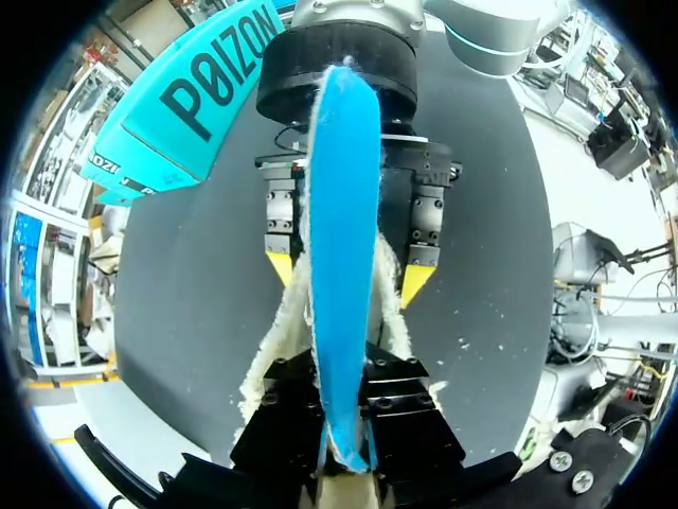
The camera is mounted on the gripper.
**Camera-to-point at (269, 211) range (metres)?**
~0.151 m

**Camera-to-point at (250, 223) range (metres)?**
~0.214 m

**Camera-to-point at (178, 123) range (metres)?**
~0.169 m

**Camera-to-point at (519, 227) range (metres)?**
~0.174 m

**Camera-to-point at (418, 395) range (metres)?**
~0.066 m

**Camera-to-point at (484, 330) range (metres)?**
~0.165 m

**Need depth of the point at (385, 389) from the camera. Answer in metres.**
~0.071 m

**Quick check: how far is the point at (418, 395) from the point at (178, 123) (metres)?**
~0.319 m

